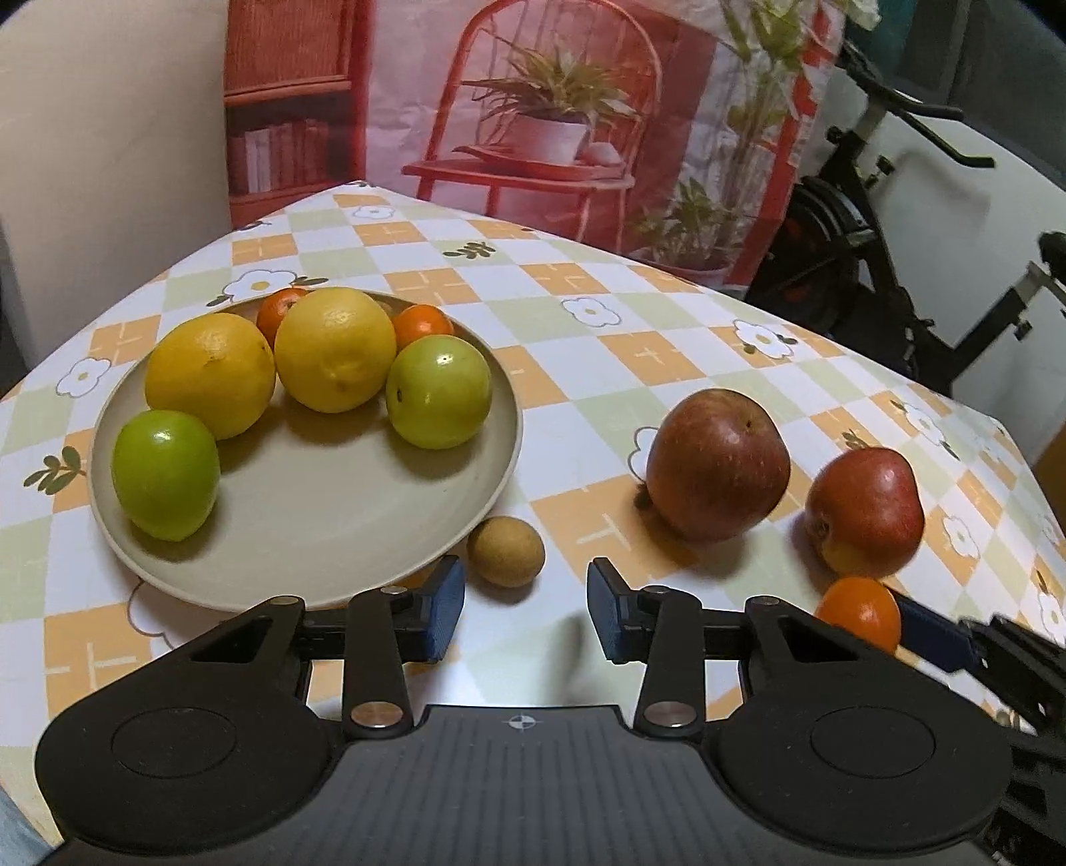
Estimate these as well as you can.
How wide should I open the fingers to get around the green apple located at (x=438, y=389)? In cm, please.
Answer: Roughly 4.4 centimeters.
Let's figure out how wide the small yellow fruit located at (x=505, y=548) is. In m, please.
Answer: Roughly 0.027 meters.
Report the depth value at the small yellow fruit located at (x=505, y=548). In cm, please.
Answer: Roughly 16.9 centimeters.
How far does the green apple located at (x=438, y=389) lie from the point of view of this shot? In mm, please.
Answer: Roughly 192 millimeters.
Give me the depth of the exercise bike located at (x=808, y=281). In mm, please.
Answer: Roughly 1152 millimeters.
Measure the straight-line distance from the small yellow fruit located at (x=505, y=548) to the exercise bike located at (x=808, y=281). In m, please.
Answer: Roughly 1.354 meters.
